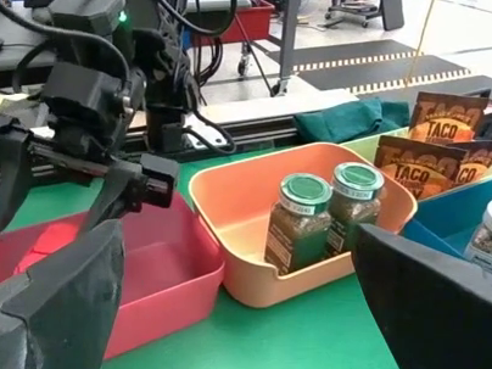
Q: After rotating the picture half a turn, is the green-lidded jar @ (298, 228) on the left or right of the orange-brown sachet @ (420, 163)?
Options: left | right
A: right
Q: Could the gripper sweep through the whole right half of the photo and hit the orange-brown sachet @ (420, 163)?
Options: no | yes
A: yes
